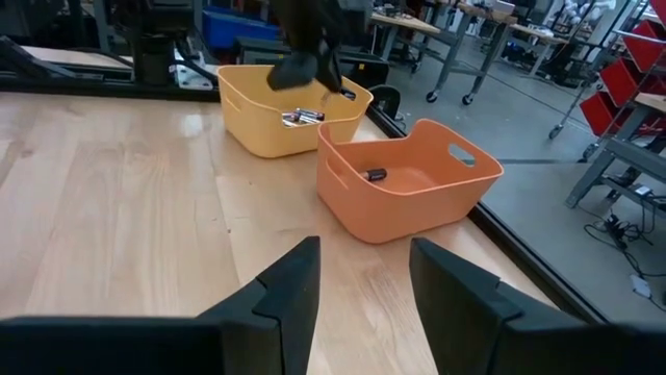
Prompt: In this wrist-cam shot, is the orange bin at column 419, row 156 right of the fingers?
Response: Yes.

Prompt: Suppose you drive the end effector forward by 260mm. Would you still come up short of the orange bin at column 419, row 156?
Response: Yes.

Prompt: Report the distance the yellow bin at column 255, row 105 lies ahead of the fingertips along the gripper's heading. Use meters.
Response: 0.311m.

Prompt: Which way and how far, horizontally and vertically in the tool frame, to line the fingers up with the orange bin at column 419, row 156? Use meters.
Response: Right by 0.108m and down by 0.070m.

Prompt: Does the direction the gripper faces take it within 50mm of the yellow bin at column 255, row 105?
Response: No.

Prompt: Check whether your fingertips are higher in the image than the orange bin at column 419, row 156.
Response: No.

